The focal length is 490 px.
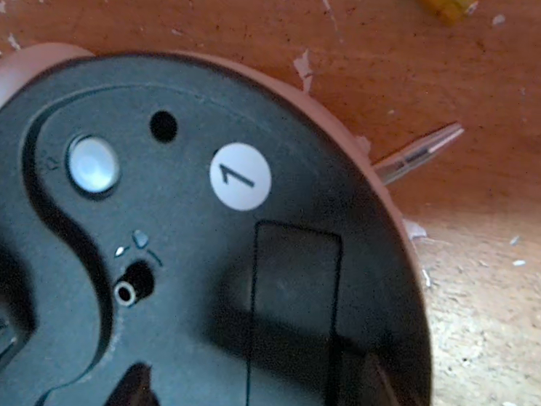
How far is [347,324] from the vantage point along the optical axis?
4.00 inches

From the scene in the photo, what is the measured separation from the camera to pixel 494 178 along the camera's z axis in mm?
136

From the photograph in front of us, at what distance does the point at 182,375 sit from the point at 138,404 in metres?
0.028

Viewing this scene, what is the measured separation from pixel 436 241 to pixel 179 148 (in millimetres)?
83

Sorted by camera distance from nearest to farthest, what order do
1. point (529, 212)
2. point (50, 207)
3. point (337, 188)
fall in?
1. point (337, 188)
2. point (50, 207)
3. point (529, 212)

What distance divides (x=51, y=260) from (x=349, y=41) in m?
0.093

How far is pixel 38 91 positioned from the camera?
0.103 m

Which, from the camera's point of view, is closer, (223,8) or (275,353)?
(275,353)

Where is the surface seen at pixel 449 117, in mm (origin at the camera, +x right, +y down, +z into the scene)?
(49, -23, 134)

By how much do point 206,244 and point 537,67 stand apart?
0.307 ft

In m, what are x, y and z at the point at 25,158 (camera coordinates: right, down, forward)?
(-0.056, -0.010, 0.110)

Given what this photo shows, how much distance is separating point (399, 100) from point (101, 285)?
0.089 m

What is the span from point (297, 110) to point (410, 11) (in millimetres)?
60

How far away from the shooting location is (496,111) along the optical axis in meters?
0.130

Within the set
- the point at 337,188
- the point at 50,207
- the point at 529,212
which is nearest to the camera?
the point at 337,188

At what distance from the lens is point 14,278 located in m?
0.120

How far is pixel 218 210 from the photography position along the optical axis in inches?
4.04

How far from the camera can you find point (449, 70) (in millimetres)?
130

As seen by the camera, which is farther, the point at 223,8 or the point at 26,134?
the point at 223,8

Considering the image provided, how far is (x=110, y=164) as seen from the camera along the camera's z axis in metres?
0.107

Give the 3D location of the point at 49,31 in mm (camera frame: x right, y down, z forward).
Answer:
(-77, -56, 162)

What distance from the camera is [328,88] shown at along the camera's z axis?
14.0 centimetres

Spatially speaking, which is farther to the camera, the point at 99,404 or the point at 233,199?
the point at 99,404
